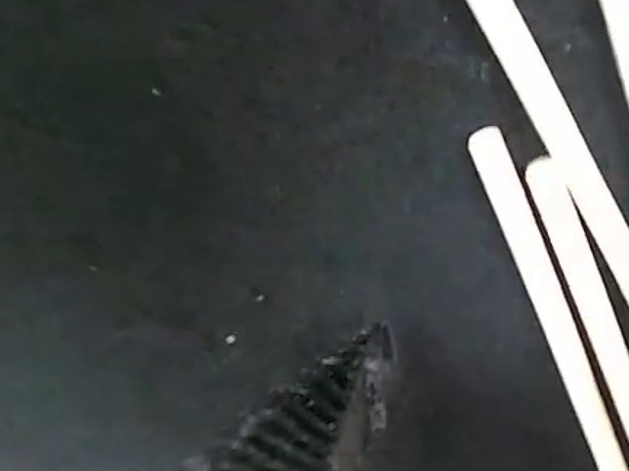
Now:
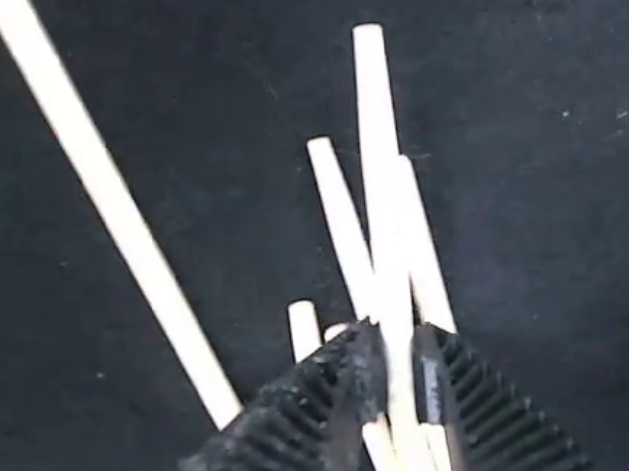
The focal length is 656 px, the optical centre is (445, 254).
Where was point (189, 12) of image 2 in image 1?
out of view
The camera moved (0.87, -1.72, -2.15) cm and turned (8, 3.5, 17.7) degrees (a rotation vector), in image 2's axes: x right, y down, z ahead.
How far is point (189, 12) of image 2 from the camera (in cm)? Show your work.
Match in image 1: out of view, so can't triangulate
Depth by eye ≈ 11.2 cm
